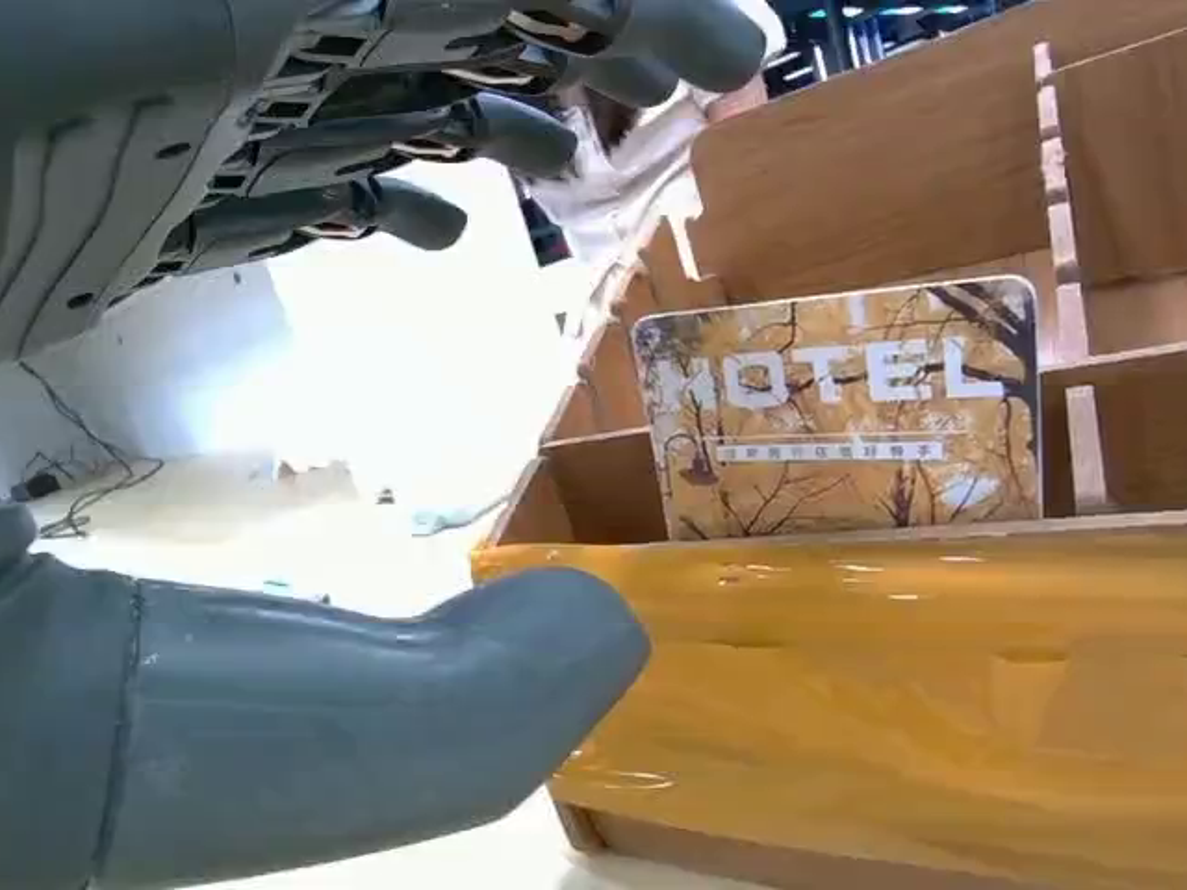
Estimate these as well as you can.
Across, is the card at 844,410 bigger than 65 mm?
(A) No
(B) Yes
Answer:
A
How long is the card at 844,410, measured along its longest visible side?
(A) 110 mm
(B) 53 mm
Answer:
B
